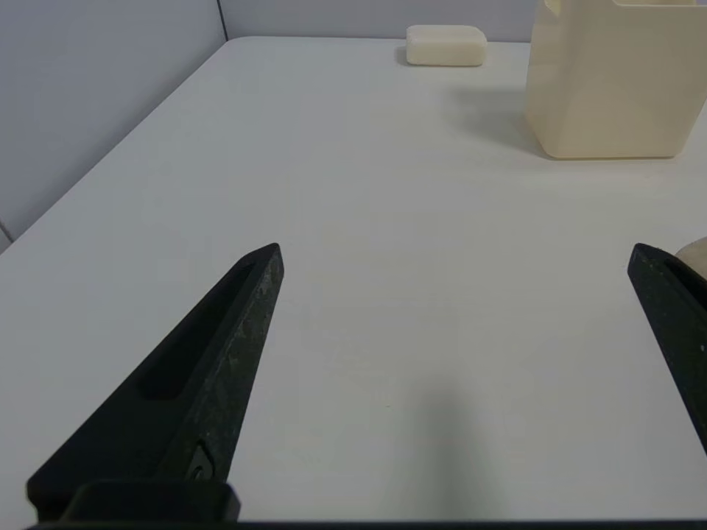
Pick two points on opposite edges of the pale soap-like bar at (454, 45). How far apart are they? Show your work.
Real size: about 8.6 cm
Opposite edges: (405, 45), (487, 46)
Apparent size = sqrt((487 - 405)^2 + (46 - 45)^2) = 82 px
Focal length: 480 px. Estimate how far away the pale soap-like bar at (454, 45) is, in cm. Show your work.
Distance from the camera = focal length * real size / apparent size = 480 * 8.6 / 82 = 50.3 cm
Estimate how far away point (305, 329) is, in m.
0.245
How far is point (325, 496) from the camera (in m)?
0.184
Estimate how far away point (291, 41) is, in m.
0.573
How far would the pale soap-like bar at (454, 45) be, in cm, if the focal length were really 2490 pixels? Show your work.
Distance from the camera = focal length * real size / apparent size = 2490 * 8.6 / 82 = 261.1 cm
